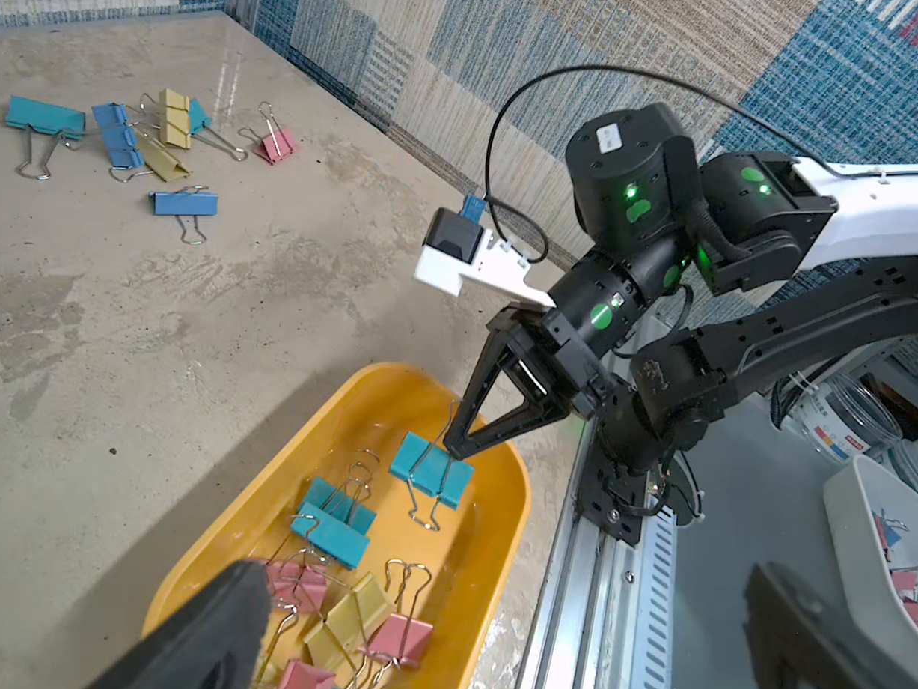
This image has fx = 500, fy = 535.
Right now, the teal metal binder clip located at (423, 466) is 0.25 m from the gripper tips.
